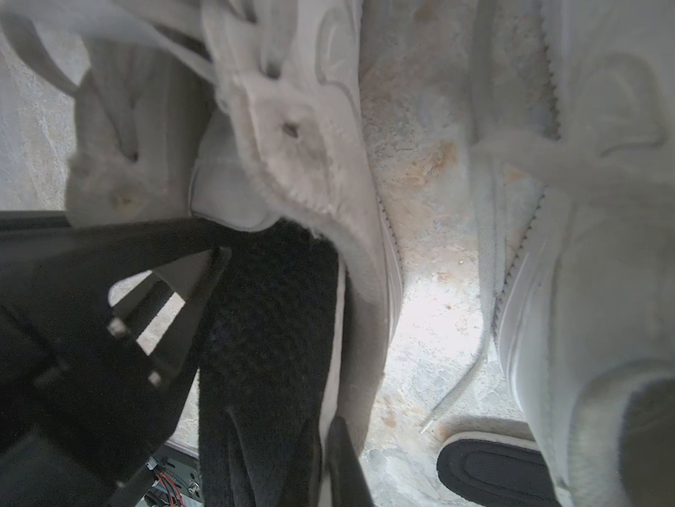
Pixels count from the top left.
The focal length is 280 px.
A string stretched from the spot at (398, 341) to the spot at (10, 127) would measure 15.3 inches.
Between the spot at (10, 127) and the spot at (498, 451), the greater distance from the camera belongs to the spot at (10, 127).
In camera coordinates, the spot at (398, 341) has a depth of 7.9 inches.
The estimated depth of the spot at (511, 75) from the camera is 5.4 inches.
